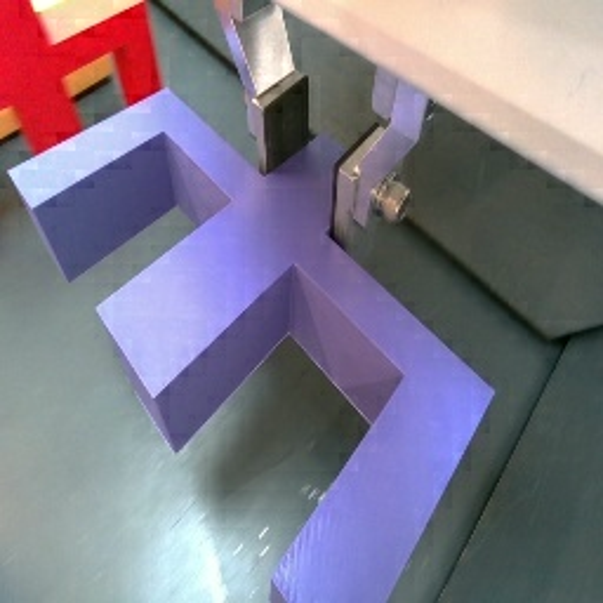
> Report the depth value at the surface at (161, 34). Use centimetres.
Somewhere near 34 cm.
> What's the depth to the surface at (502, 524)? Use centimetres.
It's 16 cm away.
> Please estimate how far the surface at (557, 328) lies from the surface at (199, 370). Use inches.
roughly 8 in
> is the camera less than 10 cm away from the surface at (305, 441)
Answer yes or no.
No.
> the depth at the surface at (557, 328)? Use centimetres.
The depth is 21 cm.
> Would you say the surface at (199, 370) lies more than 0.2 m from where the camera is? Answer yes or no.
No.
